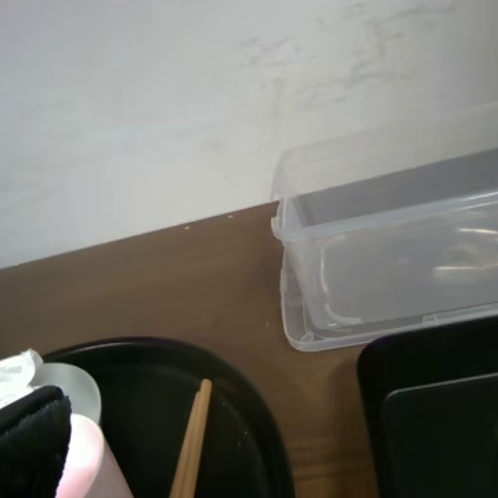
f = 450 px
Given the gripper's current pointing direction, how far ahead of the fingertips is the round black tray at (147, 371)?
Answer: 0.226 m.
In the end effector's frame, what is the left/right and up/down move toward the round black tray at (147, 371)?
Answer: Left by 0.112 m, down by 0.179 m.
